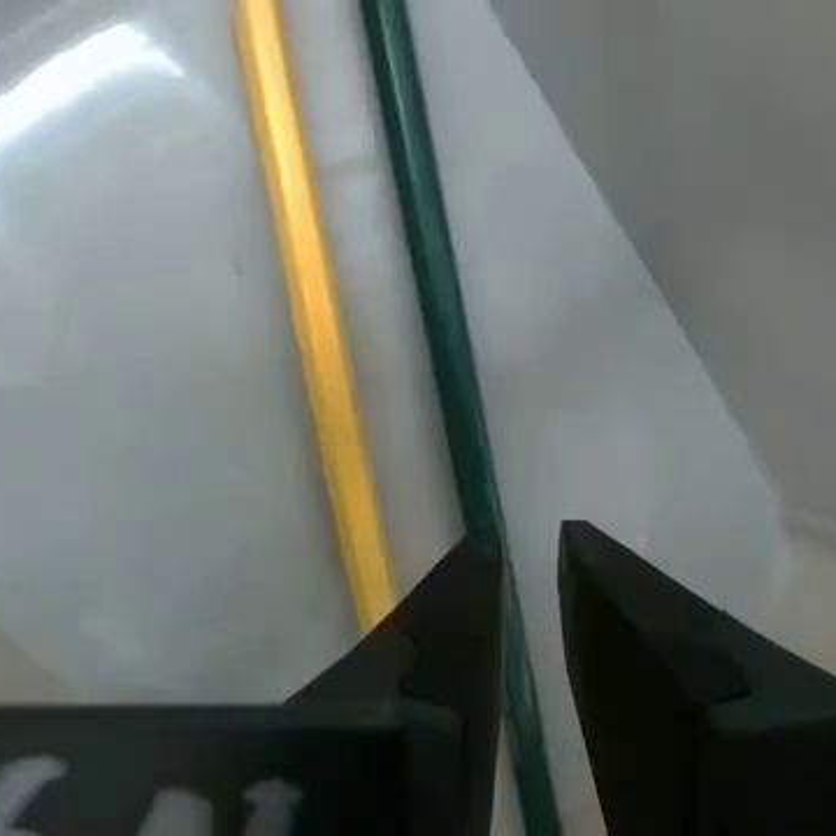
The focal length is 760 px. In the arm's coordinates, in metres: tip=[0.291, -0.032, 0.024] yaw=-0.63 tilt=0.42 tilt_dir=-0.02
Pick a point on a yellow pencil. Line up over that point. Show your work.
Yellow pencil: at (340, 472)
Spot straight below the gripper: (462, 515)
Offset right in the picture: about -0.022 m
Offset up in the picture: about 0.010 m
Picture right, in the arm's axes = (cos(yaw), sin(yaw)) = (cos(-0.63), sin(-0.63)) = (0.808, -0.589)
Picture up, in the arm's axes = (-sin(yaw), cos(yaw)) = (0.589, 0.808)
Move = offset right * picture right + offset up * picture up = -0.022 * (0.808, -0.589) + 0.010 * (0.589, 0.808) = (-0.012, 0.021) m
Goal = tip + move = (0.291, -0.032) + (-0.012, 0.021) = (0.279, -0.011) m
Distance to move = sqrt((-0.012)^2 + 0.021^2) = 0.024 m
Already lined up (within 0.02 m)? 0.024 >= 0.02, so no
